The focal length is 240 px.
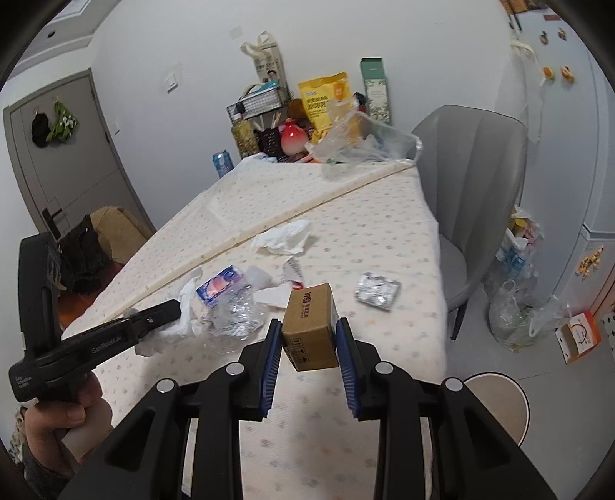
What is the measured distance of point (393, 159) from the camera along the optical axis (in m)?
0.51

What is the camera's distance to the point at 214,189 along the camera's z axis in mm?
681

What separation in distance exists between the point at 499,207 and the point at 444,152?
314mm

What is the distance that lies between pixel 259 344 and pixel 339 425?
0.13 metres

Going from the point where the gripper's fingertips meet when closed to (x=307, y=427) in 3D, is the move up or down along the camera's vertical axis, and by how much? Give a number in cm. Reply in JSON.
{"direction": "down", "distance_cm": 10.3}

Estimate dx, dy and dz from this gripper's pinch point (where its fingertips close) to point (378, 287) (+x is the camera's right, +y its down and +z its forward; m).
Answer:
(0.072, -0.012, 0.107)

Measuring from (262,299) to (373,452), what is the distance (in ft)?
0.63

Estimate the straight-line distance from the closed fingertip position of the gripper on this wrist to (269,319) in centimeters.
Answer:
15.0

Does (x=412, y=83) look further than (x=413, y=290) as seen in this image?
Yes

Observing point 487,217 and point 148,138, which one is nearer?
point 487,217

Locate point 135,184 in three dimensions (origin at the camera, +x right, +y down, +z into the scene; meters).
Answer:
(-1.397, -0.646, 1.461)

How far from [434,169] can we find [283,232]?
0.65 m

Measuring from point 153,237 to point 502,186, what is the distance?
0.94 m

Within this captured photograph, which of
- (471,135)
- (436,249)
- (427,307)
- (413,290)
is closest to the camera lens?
(427,307)

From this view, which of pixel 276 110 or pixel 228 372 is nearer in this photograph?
pixel 228 372

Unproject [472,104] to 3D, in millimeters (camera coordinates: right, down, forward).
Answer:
(726, -699, 666)

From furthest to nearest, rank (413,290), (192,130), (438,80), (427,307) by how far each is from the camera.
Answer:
1. (192,130)
2. (438,80)
3. (413,290)
4. (427,307)

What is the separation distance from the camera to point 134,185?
4.819 ft

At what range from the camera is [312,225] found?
40.4 centimetres

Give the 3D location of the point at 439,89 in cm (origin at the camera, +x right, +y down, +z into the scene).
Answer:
(56.1, -74.4, 68.3)

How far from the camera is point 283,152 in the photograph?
827mm

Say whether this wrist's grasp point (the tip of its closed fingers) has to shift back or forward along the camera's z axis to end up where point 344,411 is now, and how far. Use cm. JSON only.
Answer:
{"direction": "forward", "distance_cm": 4.2}

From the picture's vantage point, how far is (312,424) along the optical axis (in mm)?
167

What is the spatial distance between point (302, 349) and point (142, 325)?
13.2cm

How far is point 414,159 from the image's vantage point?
444 millimetres

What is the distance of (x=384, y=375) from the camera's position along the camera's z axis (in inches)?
2.77

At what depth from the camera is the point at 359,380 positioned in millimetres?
72
